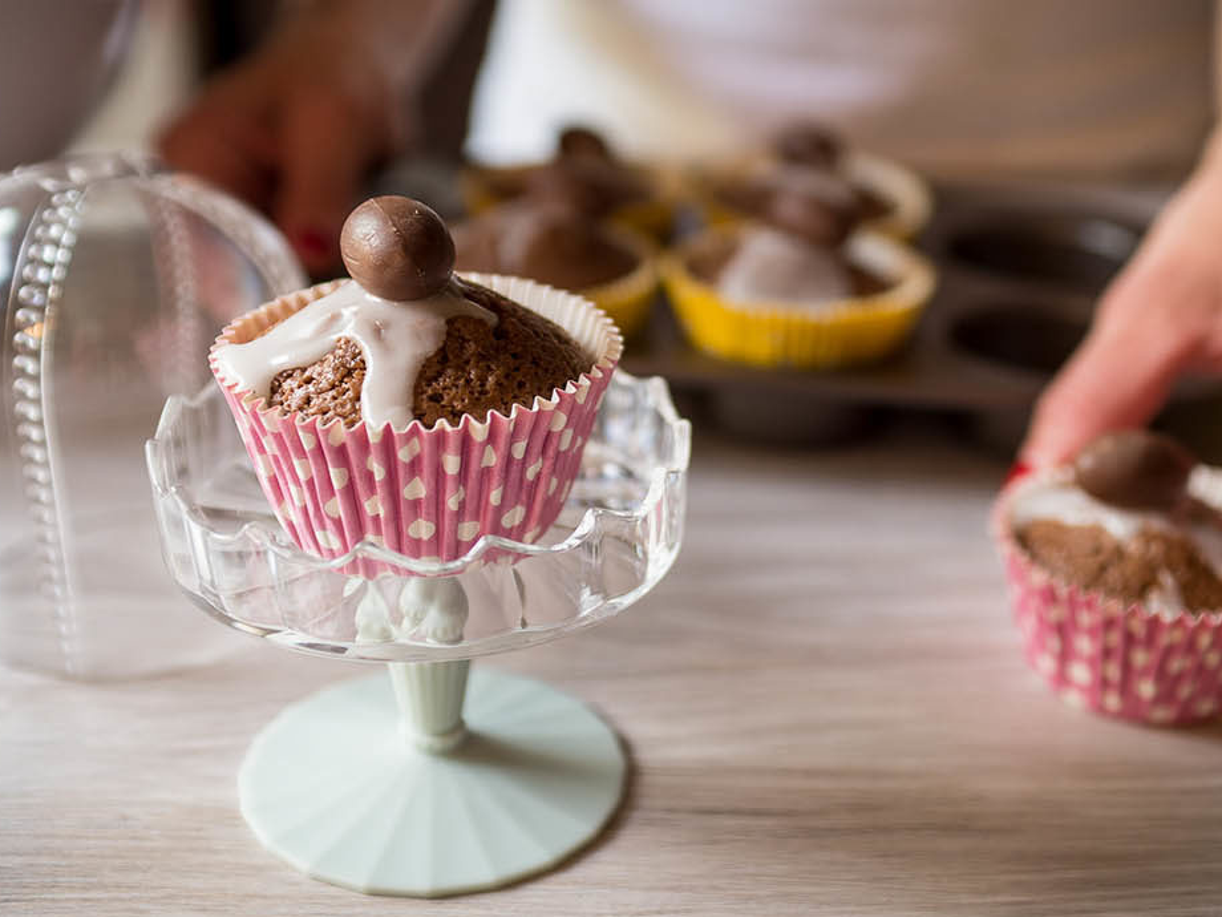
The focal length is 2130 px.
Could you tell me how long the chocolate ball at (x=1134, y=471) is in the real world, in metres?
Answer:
around 0.025 metres
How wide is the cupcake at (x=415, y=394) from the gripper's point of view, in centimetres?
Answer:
Looks like 6.7 centimetres.
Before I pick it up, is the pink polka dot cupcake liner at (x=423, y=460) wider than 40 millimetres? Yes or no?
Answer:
Yes.
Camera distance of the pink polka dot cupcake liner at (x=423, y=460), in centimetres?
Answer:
That's 37.4 centimetres.
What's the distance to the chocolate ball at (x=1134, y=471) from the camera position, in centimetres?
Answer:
Somewhere near 45.7 centimetres.
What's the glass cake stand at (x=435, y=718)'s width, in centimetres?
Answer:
About 9.2 centimetres.
